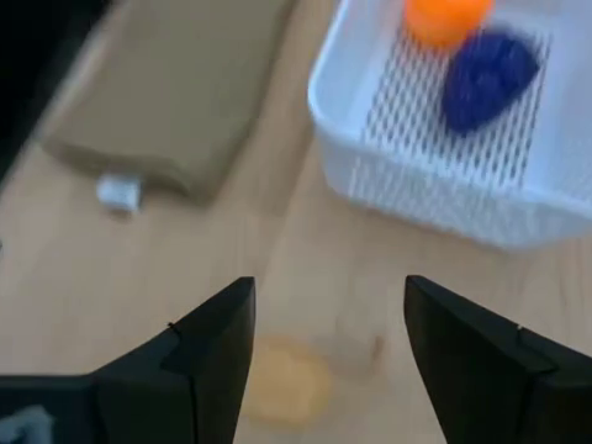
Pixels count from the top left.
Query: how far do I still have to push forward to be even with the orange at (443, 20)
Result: 0.178 m
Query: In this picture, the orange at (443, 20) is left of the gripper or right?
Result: Right
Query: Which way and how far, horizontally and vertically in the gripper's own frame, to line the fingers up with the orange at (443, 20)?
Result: Right: 0.084 m, up: 0.088 m
